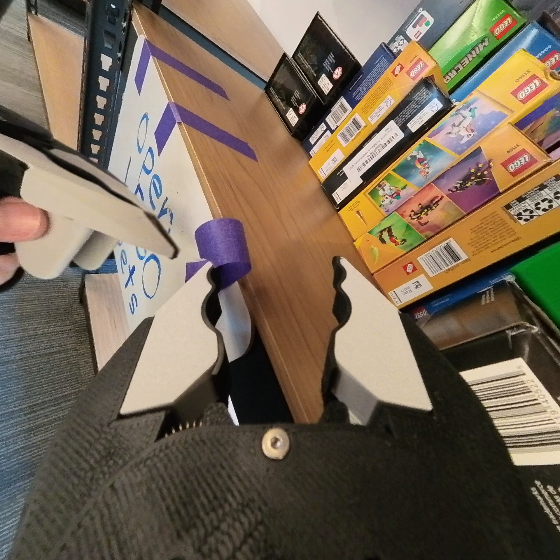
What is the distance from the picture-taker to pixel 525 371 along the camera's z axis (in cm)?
8.2

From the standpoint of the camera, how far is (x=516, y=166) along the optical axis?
182 millimetres

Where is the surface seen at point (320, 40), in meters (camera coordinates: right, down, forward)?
(0.056, -0.325, 0.319)

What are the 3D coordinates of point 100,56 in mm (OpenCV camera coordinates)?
(-261, -326, 342)

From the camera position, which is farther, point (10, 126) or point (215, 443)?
point (10, 126)

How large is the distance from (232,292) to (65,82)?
4.423 ft

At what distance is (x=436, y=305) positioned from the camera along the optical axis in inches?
9.06

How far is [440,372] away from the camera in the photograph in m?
0.069

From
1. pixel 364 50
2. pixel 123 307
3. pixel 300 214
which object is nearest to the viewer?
pixel 300 214

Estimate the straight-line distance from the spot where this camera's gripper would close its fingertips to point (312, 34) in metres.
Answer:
0.375

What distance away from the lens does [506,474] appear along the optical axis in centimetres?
4.9

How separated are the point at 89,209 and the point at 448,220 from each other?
0.264 metres

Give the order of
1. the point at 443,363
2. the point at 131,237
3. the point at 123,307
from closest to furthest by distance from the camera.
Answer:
the point at 443,363 < the point at 131,237 < the point at 123,307

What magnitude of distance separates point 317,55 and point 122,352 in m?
0.428

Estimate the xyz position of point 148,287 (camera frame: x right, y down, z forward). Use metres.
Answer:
(-0.133, 0.008, 0.237)

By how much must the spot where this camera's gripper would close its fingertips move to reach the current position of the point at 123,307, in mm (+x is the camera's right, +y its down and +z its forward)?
(-412, 86, 469)

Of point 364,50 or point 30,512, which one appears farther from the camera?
point 364,50

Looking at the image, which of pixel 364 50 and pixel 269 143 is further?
pixel 364 50

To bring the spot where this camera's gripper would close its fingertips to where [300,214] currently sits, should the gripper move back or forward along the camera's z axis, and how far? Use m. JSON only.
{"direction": "forward", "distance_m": 0.080}

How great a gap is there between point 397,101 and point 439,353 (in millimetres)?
289

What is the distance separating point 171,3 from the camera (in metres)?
0.333

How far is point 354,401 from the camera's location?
68 mm

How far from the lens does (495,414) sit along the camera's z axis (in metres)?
0.087

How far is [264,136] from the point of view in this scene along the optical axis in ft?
0.932

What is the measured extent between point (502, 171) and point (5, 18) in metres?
1.906

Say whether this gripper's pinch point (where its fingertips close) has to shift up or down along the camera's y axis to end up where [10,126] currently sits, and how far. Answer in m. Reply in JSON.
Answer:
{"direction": "up", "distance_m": 0.070}

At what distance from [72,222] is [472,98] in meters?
0.312
